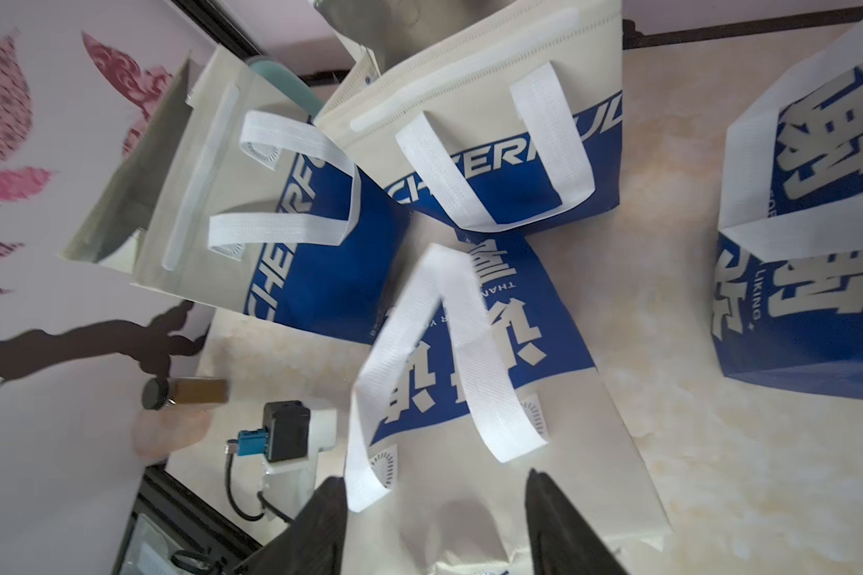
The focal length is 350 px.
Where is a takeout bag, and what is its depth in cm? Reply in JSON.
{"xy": [483, 130], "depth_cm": 25.3}
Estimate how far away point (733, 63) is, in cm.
37.8
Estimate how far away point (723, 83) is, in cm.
37.8
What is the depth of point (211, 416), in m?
0.583
